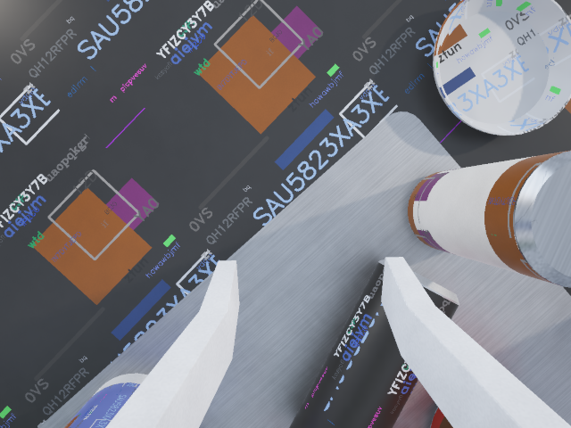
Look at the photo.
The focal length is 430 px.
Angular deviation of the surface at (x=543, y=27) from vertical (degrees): 39
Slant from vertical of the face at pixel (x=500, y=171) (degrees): 0
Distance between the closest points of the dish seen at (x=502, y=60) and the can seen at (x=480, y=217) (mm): 27
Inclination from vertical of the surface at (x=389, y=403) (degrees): 70
